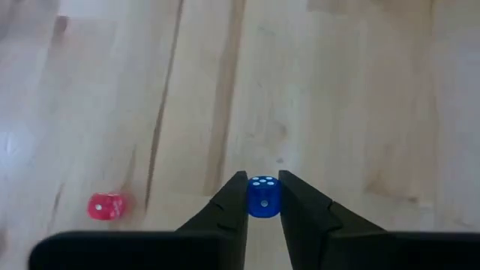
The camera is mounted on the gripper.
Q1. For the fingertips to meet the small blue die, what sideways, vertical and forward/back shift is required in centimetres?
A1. Left 0.2 centimetres, down 0.1 centimetres, back 1.2 centimetres

